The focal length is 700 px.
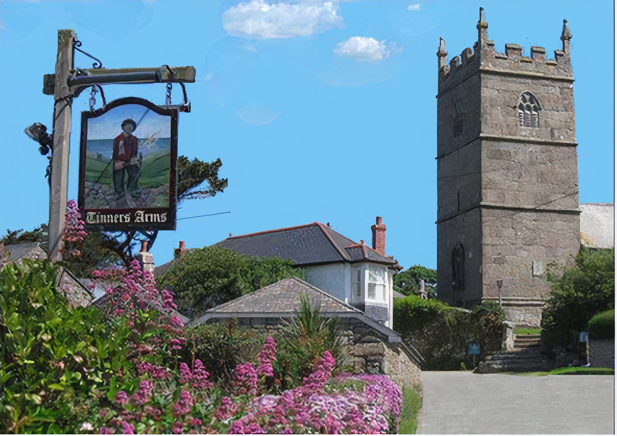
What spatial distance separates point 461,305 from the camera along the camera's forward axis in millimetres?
45594

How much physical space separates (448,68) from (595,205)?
1616cm

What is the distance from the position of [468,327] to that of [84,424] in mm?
34591

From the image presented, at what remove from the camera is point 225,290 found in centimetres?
3538

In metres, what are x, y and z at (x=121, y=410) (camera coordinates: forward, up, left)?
(7.19, -1.98, 1.92)

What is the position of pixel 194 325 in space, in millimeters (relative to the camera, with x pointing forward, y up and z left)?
(16781, -2572, 2738)

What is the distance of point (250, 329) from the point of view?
16250 millimetres

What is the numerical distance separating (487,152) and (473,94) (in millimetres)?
4107

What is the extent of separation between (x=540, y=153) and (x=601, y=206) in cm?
1161

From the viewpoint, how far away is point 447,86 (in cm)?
4925

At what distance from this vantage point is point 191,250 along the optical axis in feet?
128

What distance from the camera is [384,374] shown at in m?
16.4

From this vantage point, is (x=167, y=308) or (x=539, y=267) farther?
(x=539, y=267)

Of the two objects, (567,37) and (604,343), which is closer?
(604,343)

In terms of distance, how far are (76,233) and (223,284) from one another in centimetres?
2468

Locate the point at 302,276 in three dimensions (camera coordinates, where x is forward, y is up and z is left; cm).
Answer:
(3781, -316, 35)

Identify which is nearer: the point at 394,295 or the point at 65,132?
the point at 65,132

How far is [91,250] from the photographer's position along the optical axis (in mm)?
11398

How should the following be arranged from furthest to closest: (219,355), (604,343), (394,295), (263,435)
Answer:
(394,295), (604,343), (219,355), (263,435)

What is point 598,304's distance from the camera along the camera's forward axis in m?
29.5

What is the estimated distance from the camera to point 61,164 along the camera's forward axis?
10414 millimetres

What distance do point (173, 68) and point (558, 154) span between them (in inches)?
1555

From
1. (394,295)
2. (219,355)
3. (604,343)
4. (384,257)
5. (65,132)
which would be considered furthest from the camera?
(394,295)
